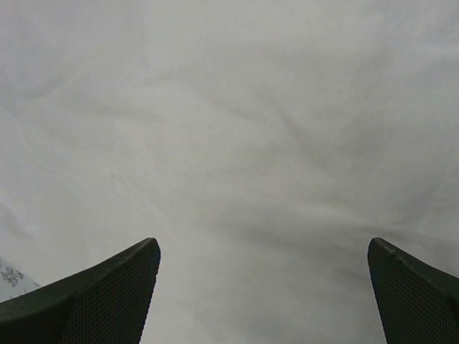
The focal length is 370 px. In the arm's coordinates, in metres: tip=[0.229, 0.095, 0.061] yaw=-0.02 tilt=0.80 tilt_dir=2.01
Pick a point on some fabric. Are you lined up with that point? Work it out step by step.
Fabric: pixel (262, 122)
Going straight down, the gripper lands at: (304, 220)
Offset right in the picture ≈ -0.023 m
Offset up in the picture ≈ 0.051 m
Picture right, in the arm's axes = (cos(yaw), sin(yaw)) = (cos(-0.02), sin(-0.02)) = (1.000, -0.020)
Picture up, in the arm's axes = (-sin(yaw), cos(yaw)) = (0.020, 1.000)
Move = offset right × picture right + offset up × picture up = -0.023 × (1.000, -0.020) + 0.051 × (0.020, 1.000) = (-0.022, 0.051) m
New position = tip + move = (0.229, 0.095) + (-0.022, 0.051) = (0.207, 0.146) m
Distance to move = √((-0.022)² + 0.051²) = 0.056 m
Lined up (within 0.02 m)? 0.056 ≥ 0.02, so no
